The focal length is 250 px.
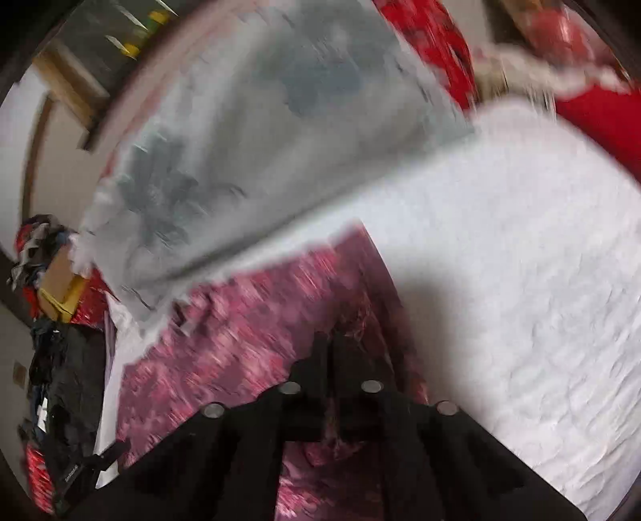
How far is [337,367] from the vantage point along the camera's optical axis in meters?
0.09

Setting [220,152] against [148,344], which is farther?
[148,344]

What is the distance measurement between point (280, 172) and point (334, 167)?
0.05m

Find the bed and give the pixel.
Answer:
[521,261]

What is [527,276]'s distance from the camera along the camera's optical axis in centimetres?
11.5

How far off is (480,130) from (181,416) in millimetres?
436

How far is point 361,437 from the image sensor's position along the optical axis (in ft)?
0.21

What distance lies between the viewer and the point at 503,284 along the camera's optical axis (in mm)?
123

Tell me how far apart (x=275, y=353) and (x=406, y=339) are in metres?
0.10

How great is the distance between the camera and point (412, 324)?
146mm

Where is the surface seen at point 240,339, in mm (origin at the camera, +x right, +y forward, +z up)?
(-75, 204, -59)

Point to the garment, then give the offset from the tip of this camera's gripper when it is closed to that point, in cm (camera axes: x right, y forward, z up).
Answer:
[248, 321], offset (-7.0, 7.9, -0.6)

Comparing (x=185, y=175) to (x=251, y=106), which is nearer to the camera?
(x=251, y=106)

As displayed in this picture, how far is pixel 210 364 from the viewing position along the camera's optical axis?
0.21 m

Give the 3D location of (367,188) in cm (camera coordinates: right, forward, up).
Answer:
(4.3, 23.8, 8.6)

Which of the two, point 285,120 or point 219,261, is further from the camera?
point 219,261

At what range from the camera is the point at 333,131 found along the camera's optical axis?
199mm

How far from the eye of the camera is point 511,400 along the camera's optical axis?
88 mm

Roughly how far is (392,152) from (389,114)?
1.53 inches

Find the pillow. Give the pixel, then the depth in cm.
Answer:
(261, 132), 20.0 cm
